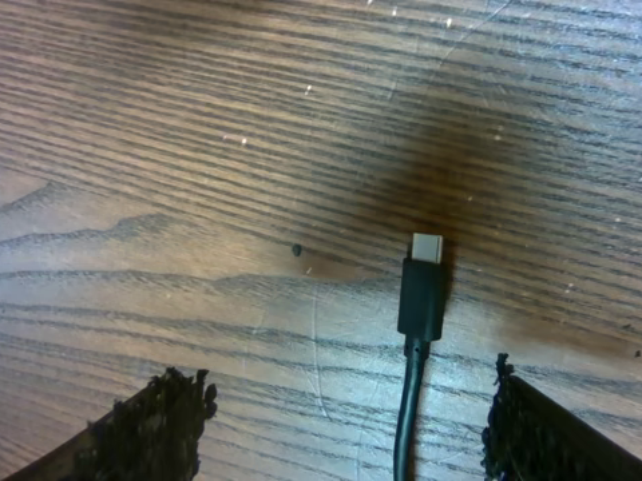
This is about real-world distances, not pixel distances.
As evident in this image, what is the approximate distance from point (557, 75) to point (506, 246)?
4.2 cm

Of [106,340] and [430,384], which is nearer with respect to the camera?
[430,384]

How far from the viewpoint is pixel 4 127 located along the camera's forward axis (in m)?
0.160

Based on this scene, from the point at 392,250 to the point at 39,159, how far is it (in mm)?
128

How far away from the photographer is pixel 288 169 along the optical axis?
4.89 inches

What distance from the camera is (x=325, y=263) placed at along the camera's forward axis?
0.415 feet

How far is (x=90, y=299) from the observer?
0.538 feet

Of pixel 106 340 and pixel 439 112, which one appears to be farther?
pixel 106 340

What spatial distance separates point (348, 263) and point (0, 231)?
5.50 inches

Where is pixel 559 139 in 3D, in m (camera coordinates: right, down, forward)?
(0.056, -0.024, 0.097)

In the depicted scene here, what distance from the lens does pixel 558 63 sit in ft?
0.309

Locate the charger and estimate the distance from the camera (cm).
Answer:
[421, 301], 11.0 cm

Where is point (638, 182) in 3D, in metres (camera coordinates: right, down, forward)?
(0.073, -0.013, 0.093)

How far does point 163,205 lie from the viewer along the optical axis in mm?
142

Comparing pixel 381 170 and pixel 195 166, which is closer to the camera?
pixel 381 170

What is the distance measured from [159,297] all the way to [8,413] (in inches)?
4.28

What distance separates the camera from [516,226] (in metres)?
0.105

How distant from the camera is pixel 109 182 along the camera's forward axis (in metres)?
0.149
